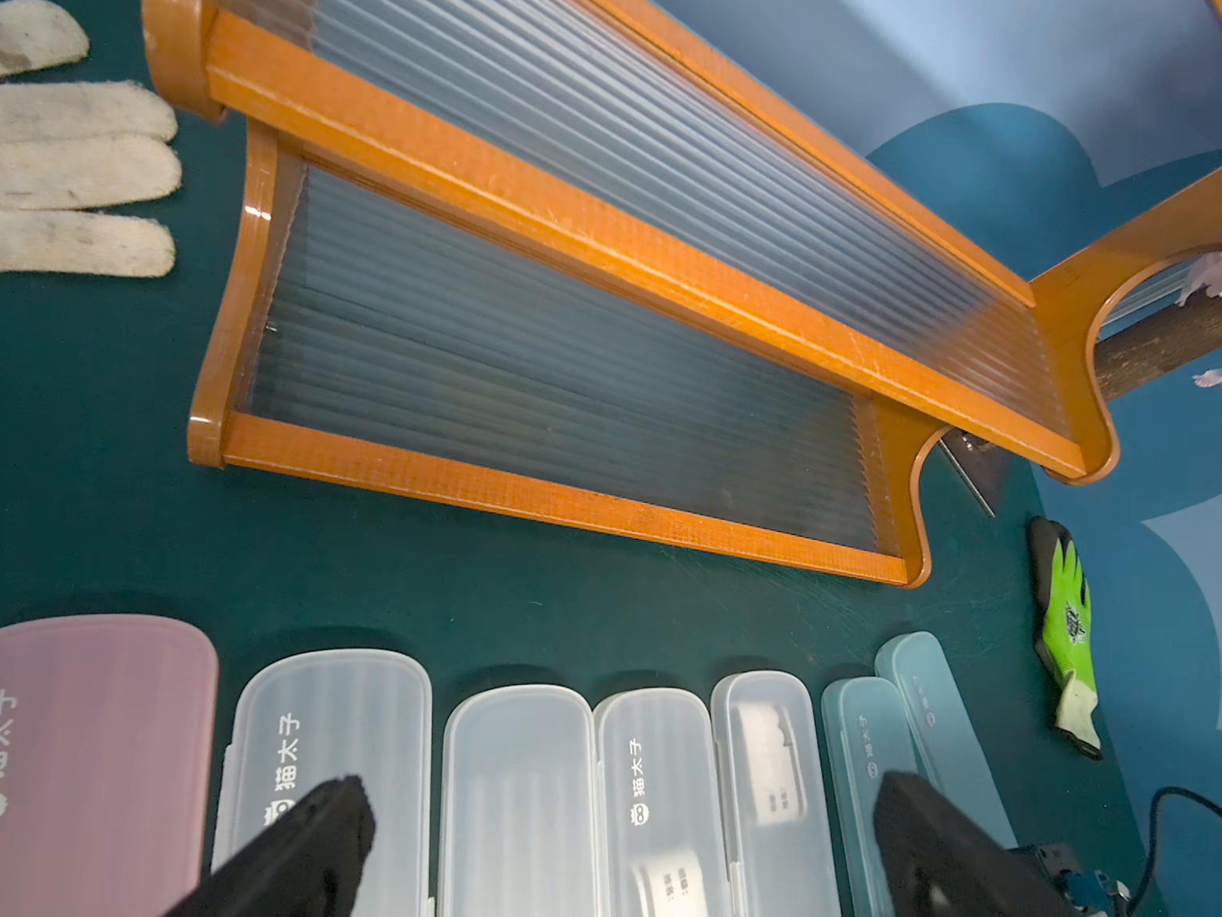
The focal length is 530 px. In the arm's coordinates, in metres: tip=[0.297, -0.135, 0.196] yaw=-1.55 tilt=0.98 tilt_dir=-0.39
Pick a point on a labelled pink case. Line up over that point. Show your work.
Labelled pink case: at (53, 796)
Spot straight below the gripper: (426, 749)
Error right in the picture ≈ -0.116 m
Error up in the picture ≈ -0.011 m
Picture right, in the arm's axes = (cos(yaw), sin(yaw)) = (cos(-1.55), sin(-1.55)) = (0.021, -1.000)
Picture up, in the arm's axes = (-sin(yaw), cos(yaw)) = (1.000, 0.021)
Move = error right · picture right + error up · picture up = -0.116 · (0.021, -1.000) + (-0.011) · (1.000, 0.021) = (-0.013, 0.116) m
Target = tip + move = (0.297, -0.135) + (-0.013, 0.116) = (0.284, -0.019) m
Distance to move = √((-0.013)² + 0.116²) = 0.117 m
Lined up to begin with (within 0.02 m)? 0.117 ≥ 0.02, so no
